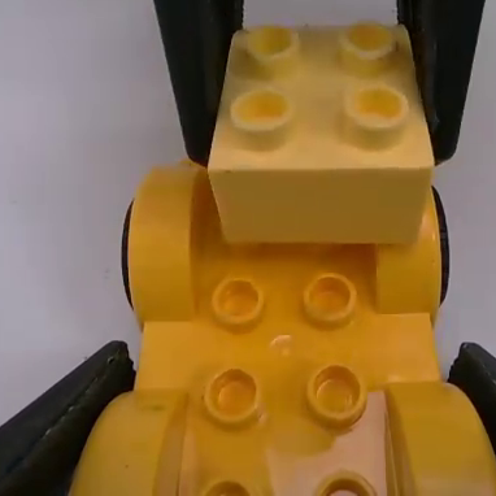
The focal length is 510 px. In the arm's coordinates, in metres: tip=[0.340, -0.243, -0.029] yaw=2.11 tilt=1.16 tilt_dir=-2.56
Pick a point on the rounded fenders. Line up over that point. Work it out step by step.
Rounded fenders: pixel (161, 251)
Spot straight below the gripper: (287, 373)
Error right in the image ≈ -0.020 m
Error up in the image ≈ 0.015 m
Image right, in the arm's axes = (cos(yaw), sin(yaw)) = (cos(2.11), sin(2.11)) = (-0.513, 0.858)
Image up, in the arm's axes = (-sin(yaw), cos(yaw)) = (-0.858, -0.513)
Move = error right × image right + error up × image up = -0.020 × (-0.513, 0.858) + 0.015 × (-0.858, -0.513) = (-0.003, -0.025) m
Goal = tip + move = (0.340, -0.243) + (-0.003, -0.025) = (0.337, -0.268) m
Length of the move = √((-0.003)² + (-0.025)²) = 0.025 m
Lined up before moving (within 0.02 m)? 0.025 ≥ 0.02, so no
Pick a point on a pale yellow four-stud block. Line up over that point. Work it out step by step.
Pale yellow four-stud block: pixel (321, 152)
Spot straight below the gripper: (287, 373)
Error right in the image ≈ 0.009 m
Error up in the image ≈ 0.018 m
Image right, in the arm's axes = (cos(yaw), sin(yaw)) = (cos(2.11), sin(2.11)) = (-0.513, 0.858)
Image up, in the arm's axes = (-sin(yaw), cos(yaw)) = (-0.858, -0.513)
Move = error right × image right + error up × image up = 0.009 × (-0.513, 0.858) + 0.018 × (-0.858, -0.513) = (-0.020, -0.002) m
Goal = tip + move = (0.340, -0.243) + (-0.020, -0.002) = (0.320, -0.245) m
Length of the move = √((-0.020)² + (-0.002)²) = 0.02010 m
Lined up before moving (within 0.02 m)? 0.02010 ≥ 0.02, so no
